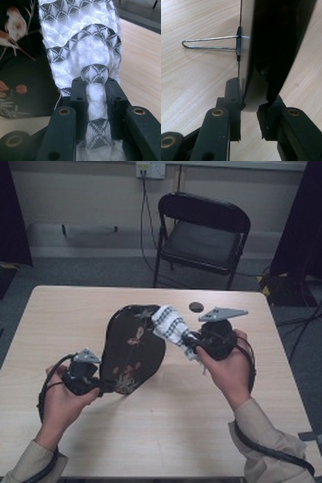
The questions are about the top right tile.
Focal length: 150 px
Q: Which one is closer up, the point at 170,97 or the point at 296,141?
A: Should be the point at 296,141.
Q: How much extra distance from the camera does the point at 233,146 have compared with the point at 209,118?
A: Depth difference is 8.4 cm.
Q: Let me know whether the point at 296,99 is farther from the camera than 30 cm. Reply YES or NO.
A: NO
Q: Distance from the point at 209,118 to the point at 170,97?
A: ~10.8 cm
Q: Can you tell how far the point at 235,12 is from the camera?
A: I'd say 23.6 cm.
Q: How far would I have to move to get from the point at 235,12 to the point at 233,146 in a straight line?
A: Somewhere around 19.9 cm.
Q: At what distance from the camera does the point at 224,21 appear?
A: The depth is 22.1 cm.
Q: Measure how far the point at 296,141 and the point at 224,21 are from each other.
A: 20.5 cm
